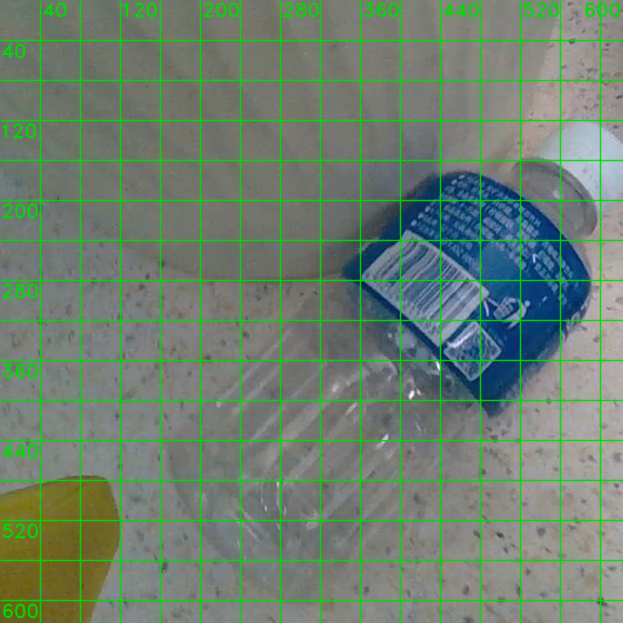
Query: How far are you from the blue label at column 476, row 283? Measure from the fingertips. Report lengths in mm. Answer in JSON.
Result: {"value_mm": 67}
